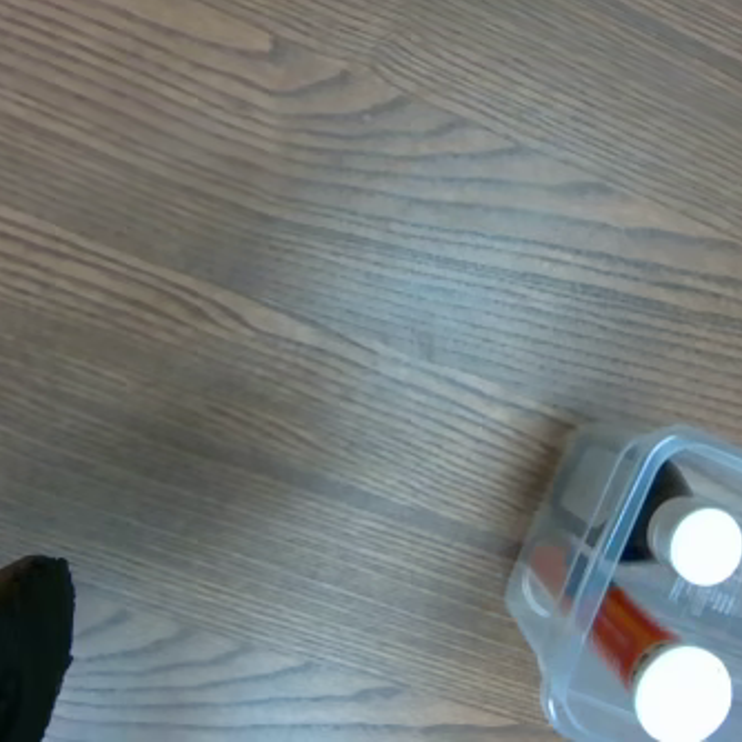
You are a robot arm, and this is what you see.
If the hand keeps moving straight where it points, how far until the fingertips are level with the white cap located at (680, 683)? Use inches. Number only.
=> 3.9
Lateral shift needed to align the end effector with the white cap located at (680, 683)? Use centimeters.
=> right 9.2
